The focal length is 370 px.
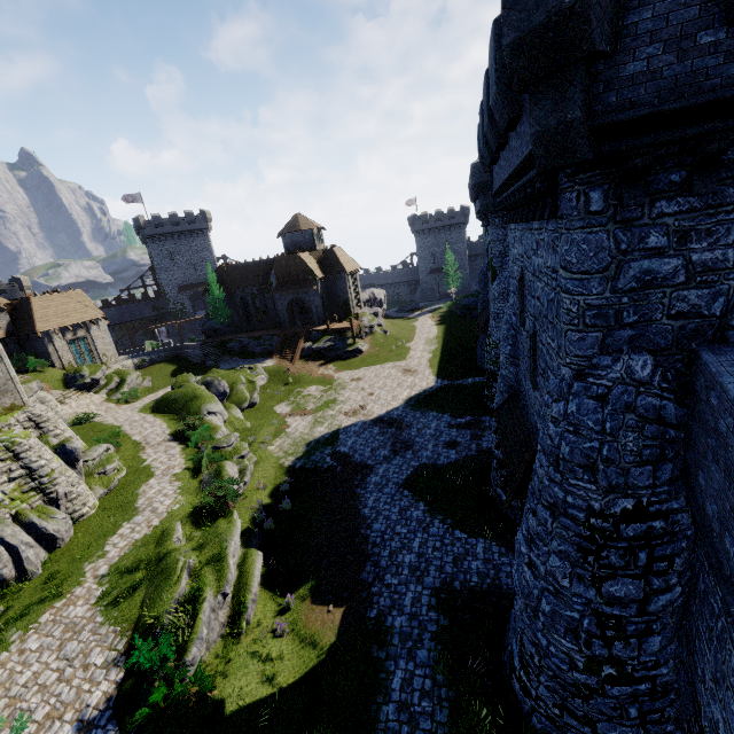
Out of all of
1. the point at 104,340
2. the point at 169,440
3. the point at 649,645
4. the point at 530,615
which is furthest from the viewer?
the point at 104,340

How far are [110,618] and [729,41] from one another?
2072 centimetres

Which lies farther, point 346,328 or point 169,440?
point 346,328

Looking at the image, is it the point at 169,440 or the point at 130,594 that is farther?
the point at 169,440

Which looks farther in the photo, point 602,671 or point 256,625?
point 256,625

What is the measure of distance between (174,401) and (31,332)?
57.6 feet

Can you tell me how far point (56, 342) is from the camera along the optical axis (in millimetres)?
35719

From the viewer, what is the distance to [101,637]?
12.2 metres

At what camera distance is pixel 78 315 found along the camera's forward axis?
1496 inches

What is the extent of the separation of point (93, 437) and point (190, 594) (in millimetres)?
18720

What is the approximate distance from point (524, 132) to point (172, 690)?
1711 cm

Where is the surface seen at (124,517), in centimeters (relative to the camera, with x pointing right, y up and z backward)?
(-1188, -738, -1797)

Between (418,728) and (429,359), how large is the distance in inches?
1259

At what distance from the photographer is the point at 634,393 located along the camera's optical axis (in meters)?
7.02

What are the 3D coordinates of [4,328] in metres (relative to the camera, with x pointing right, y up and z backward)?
(-33.84, 3.58, -34.22)

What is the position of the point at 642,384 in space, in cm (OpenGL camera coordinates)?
(530, -34, -705)

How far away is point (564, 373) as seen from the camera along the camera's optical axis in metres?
7.91

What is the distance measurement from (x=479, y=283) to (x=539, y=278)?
26247 mm

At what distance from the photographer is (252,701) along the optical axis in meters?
11.1

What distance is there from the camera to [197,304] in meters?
73.2

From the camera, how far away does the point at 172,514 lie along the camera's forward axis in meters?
18.0

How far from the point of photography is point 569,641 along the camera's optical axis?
8508mm

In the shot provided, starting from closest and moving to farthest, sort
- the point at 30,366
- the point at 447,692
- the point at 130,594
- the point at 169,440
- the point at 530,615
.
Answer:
the point at 530,615 → the point at 447,692 → the point at 130,594 → the point at 169,440 → the point at 30,366
